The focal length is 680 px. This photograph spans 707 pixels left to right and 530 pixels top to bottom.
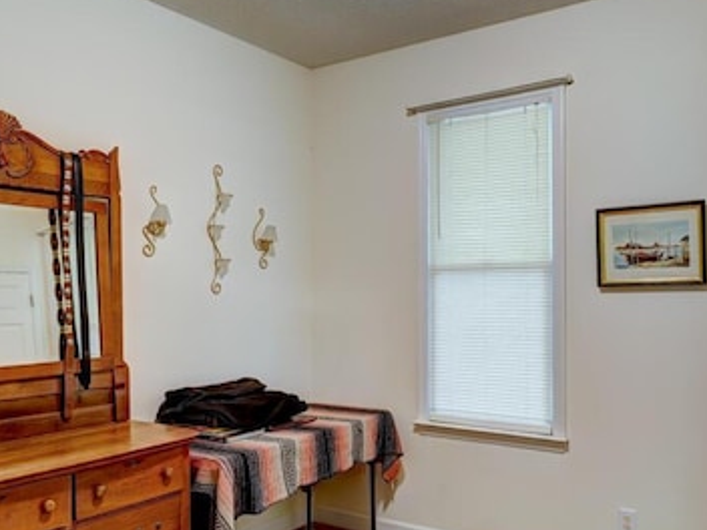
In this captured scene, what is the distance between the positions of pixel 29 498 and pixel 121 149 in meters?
1.55

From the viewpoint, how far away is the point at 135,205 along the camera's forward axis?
3.07 metres

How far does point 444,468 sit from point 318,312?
1.17m

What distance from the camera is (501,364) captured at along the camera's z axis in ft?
10.7

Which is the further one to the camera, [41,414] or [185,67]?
[185,67]

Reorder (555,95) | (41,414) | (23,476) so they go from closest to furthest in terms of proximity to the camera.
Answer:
(23,476)
(41,414)
(555,95)

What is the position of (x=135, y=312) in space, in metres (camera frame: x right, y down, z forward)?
(-0.95, 0.21, 3.04)

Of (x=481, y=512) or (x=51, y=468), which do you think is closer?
(x=51, y=468)

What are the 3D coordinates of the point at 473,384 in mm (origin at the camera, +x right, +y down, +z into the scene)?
(610, 609, 3372)

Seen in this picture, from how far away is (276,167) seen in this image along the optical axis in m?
3.82

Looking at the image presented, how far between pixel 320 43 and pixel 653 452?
2597 mm

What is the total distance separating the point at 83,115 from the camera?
2.90 metres

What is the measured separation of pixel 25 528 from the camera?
203 centimetres

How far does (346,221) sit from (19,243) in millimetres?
1751

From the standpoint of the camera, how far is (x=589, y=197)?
3.01 meters

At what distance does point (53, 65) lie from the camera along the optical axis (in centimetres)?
281

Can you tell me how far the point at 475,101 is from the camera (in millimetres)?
3391

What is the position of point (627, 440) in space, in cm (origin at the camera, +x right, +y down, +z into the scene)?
(121, 77, 286)

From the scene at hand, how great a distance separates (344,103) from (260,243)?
3.14 feet

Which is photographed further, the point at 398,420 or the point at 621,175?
the point at 398,420

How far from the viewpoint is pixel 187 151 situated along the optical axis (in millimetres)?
3327

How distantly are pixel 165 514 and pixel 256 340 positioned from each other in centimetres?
129

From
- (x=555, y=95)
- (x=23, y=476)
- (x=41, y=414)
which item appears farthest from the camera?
(x=555, y=95)
